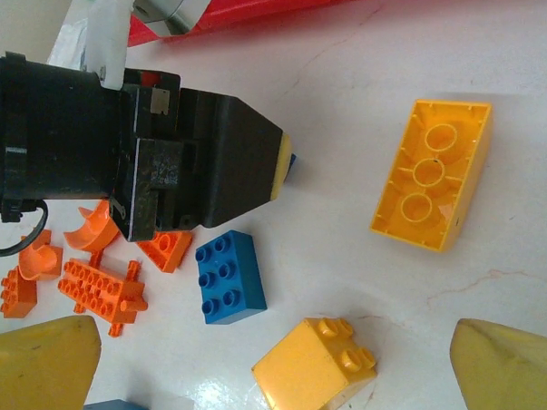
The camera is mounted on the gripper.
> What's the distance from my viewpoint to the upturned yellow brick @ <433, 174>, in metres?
The upturned yellow brick @ <433, 174> sits about 0.154 m away.
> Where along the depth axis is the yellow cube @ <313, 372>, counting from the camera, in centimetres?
Roughly 14.6 cm from the viewpoint.
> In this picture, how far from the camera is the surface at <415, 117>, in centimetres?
The camera is 16.0 cm from the surface at <415, 117>.
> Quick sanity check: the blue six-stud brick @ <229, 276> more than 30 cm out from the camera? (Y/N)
N
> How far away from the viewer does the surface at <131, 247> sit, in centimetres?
Depth: 30.0 cm.
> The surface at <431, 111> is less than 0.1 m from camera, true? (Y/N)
N
